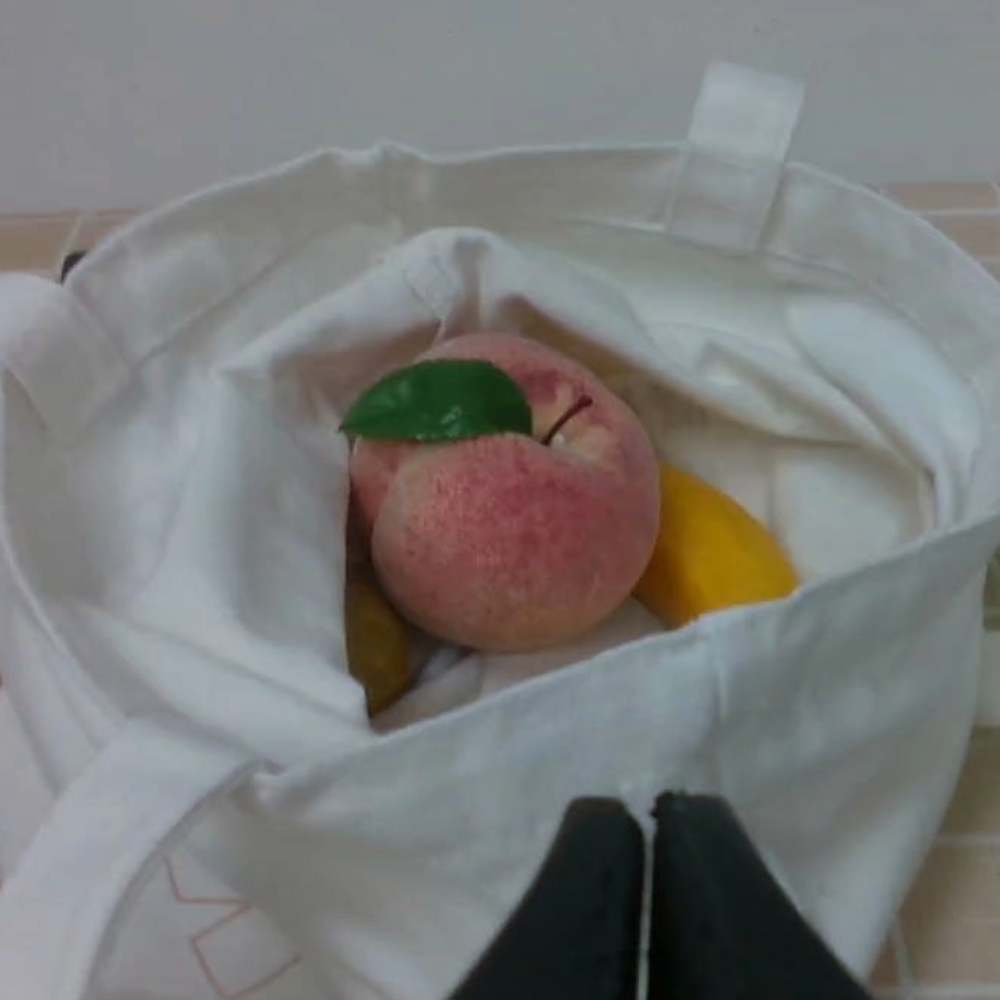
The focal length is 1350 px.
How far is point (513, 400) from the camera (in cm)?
32.0
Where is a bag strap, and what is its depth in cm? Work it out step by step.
Location: (731, 152)
Opposite edges: (711, 246), (757, 71)
Size in pixels = √((757 − 711)² + (246 − 71)²) = 181 px
Real size ≈ 4.1 cm
Depth = focal length × real size / size in pixels = 1350 × 4.1 / 181 = 30.6 cm
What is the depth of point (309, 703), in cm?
24.7
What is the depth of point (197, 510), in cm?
27.6
